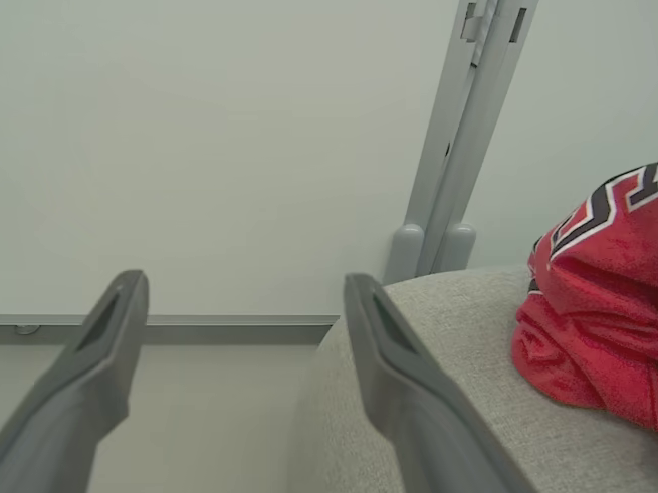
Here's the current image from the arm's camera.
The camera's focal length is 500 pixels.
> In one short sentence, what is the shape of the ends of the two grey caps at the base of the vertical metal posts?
The tops of the caps are rounded.
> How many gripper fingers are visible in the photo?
Two gripper fingers
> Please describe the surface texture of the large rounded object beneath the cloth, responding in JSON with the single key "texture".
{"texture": "finely speckled, woven-looking fabric"}
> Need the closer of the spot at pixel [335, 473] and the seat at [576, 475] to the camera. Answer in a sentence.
From the camera's viewpoint, the closer of the spot at pixel [335, 473] and the seat at [576, 475] is the seat at [576, 475].
